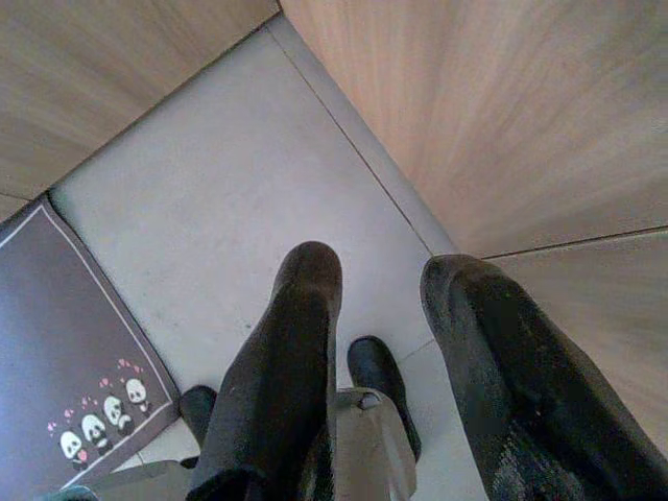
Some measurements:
- wooden cabinet pixel: (501, 116)
- the point at (403, 372) depth (from camera): 64.1 cm.
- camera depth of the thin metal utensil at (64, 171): Can't see any thin metal utensil.
